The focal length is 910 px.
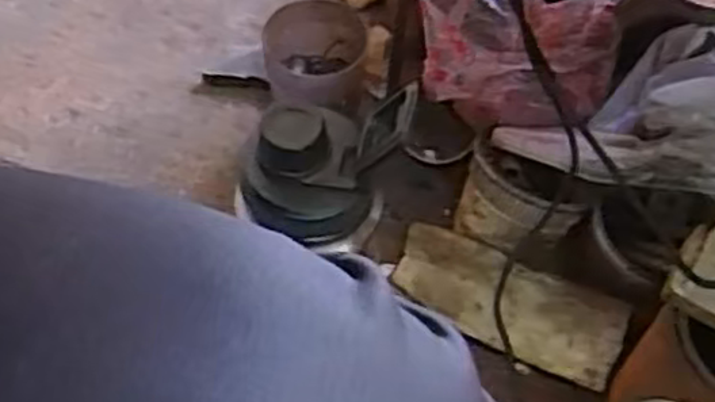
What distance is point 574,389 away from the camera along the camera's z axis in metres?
0.627

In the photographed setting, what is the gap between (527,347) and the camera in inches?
25.38

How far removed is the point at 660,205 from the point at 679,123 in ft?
0.193

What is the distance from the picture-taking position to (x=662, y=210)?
2.014 feet

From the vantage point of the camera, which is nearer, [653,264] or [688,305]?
[688,305]

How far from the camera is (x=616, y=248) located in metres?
0.618

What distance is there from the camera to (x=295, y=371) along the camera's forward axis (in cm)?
15.2

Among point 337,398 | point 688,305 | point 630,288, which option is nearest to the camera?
point 337,398

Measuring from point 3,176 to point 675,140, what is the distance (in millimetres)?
496

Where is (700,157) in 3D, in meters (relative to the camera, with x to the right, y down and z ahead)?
(0.231, -0.029, 0.608)

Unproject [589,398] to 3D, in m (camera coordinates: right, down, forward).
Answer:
(0.158, 0.134, 0.622)

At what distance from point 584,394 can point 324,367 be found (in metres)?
0.507

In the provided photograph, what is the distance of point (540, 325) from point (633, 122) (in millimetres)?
161

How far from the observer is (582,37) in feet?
2.094

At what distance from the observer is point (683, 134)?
1.992 feet

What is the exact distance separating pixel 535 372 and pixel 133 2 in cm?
49.6

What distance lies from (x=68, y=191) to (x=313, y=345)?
0.080m

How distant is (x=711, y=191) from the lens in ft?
2.012

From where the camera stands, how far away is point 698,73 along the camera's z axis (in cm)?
58.7

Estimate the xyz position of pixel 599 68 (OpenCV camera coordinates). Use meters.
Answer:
(0.175, -0.096, 0.653)

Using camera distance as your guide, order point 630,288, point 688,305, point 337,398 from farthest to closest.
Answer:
point 630,288 → point 688,305 → point 337,398

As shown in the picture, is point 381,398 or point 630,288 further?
point 630,288
